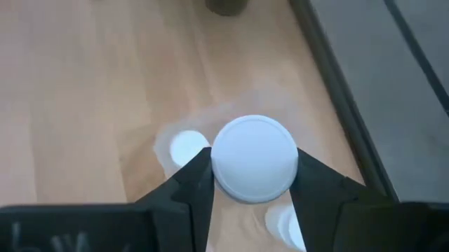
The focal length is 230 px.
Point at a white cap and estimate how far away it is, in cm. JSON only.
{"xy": [255, 150], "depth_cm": 9.1}
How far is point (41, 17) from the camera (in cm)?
30.6
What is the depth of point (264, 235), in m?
0.266
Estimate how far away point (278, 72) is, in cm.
32.2
